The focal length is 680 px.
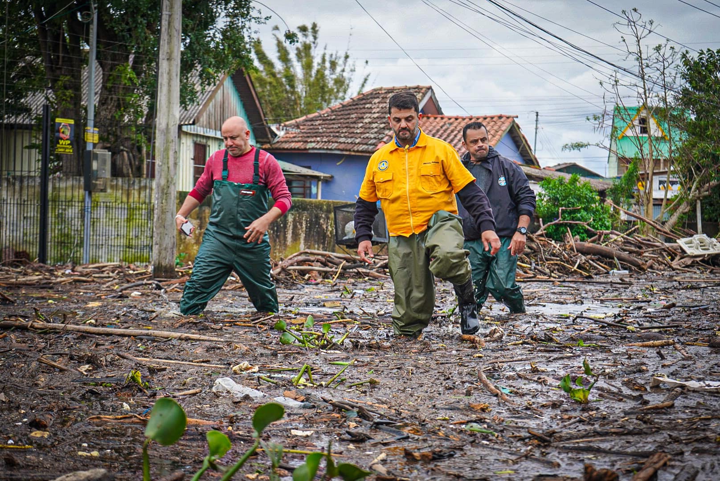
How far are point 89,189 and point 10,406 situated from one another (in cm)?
1126

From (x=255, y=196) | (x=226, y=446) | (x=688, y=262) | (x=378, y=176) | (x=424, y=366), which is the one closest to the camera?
(x=226, y=446)

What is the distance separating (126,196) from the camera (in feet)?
48.4

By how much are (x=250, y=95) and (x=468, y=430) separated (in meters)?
26.7

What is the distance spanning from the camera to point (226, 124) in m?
6.70

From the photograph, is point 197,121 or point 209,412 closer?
point 209,412

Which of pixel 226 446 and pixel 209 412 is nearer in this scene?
pixel 226 446

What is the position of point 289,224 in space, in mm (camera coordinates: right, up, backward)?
(-1620, 363, -15680)

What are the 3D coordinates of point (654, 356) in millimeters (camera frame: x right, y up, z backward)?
(2177, -854, -5047)

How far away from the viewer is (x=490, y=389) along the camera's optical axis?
3.97 metres

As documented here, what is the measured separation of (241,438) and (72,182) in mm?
13640

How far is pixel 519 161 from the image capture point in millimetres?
35844

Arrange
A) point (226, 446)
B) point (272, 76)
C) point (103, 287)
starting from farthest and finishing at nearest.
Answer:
point (272, 76) > point (103, 287) > point (226, 446)

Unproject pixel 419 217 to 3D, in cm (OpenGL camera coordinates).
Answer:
(50, 20, -572)

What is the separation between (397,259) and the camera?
584 centimetres

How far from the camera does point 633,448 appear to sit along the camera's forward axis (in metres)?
2.85

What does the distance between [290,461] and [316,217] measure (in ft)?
43.0

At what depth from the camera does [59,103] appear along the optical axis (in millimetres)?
17688

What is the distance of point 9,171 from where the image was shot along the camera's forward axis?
1662cm

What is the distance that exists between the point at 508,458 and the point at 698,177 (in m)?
25.7

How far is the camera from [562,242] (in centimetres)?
1661

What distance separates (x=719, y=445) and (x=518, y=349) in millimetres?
2603
